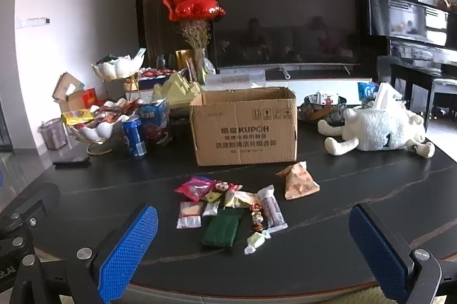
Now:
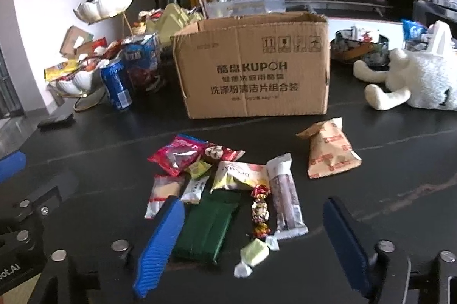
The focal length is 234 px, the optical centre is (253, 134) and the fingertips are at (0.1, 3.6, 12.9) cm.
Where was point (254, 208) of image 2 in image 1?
[253, 215]
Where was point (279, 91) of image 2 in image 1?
[263, 146]
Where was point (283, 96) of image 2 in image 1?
[265, 149]
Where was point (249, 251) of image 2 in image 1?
[252, 239]
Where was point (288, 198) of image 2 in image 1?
[273, 209]
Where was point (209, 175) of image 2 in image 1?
[220, 199]
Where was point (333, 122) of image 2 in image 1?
[300, 164]
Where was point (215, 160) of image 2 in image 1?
[223, 191]
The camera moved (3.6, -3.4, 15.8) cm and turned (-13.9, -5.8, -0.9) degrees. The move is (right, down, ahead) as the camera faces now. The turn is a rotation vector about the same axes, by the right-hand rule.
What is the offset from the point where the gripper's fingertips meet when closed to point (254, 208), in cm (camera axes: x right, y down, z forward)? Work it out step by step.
In image 1: (253, 215)
Lens distortion: small
With the camera's turn undone = (253, 215) rotated by (13.9, 5.8, 0.9) degrees = (275, 156)
Disparity in y = 156 - 208 = -52 px
Pixels from centre = 156 - 134 = 22 px
Depth = (focal length * move down - pixels from centre * move ahead) / disparity = (234 * (-3.4) - 22 * 15.8) / (-52) = (-795.6 - 347.6) / (-52) = -1143.2 / (-52) = 22.0 cm
Right of the camera: about 0.1 cm
Down from the camera: about 7.1 cm
Offset = (right, down, depth) - fingertips = (0.1, 7.1, 22.0) - (0.1, 3.6, 12.9) = (0.0, 3.5, 9.1) cm
Would the fingertips close on that exact spot? no
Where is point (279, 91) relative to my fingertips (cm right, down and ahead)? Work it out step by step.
In image 1: (263, 146)
Lens distortion: small
With the camera's turn undone = (263, 146) rotated by (13.9, 5.8, 0.9) degrees = (288, 89)
Disparity in x = 288 - 279 = 9 px, too small to triangulate
Depth by eye: about 34.8 cm
Right of the camera: about 3.9 cm
Down from the camera: about -6.6 cm
Offset = (right, down, depth) - fingertips = (3.9, -6.6, 34.8) - (0.1, 3.6, 12.9) = (3.8, -10.2, 21.9) cm
Would the fingertips close on that exact spot? no
